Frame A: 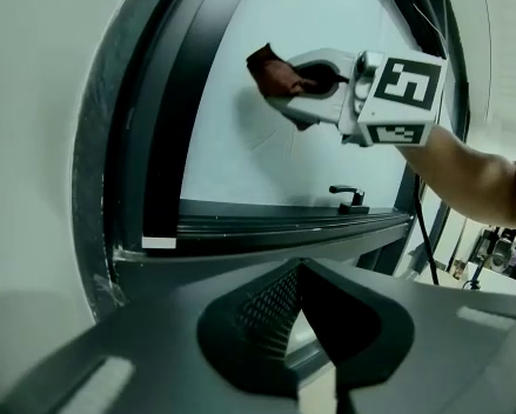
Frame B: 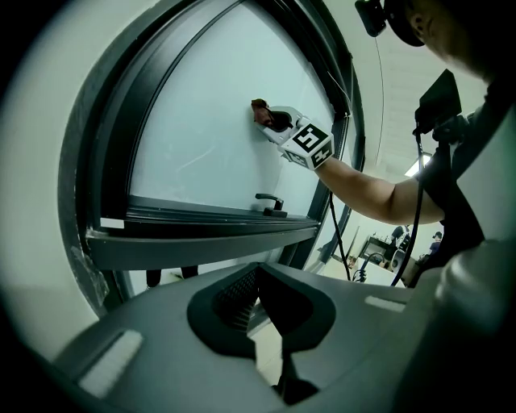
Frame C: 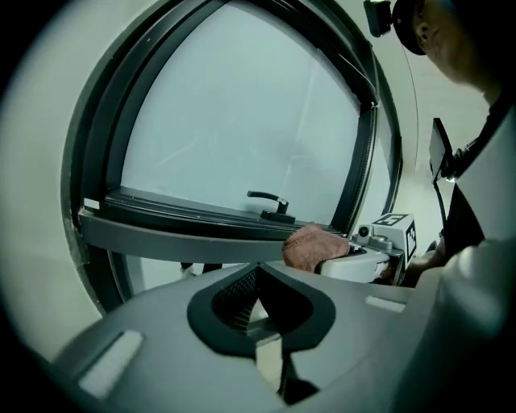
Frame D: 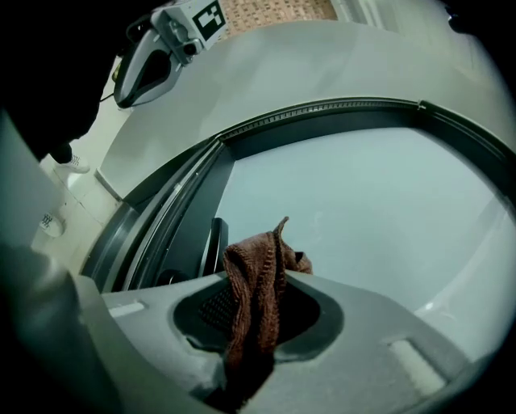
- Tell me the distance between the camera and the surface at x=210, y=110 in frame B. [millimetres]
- Maybe 217 mm.
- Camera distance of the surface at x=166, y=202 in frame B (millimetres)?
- The depth is 207 mm.
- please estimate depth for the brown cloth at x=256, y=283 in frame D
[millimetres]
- Around 73 mm.
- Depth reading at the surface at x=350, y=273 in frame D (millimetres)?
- Roughly 89 mm.
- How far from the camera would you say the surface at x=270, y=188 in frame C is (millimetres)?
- I'd say 354 mm.
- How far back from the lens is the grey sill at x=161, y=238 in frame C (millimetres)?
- The grey sill at x=161, y=238 in frame C sits about 187 mm away.
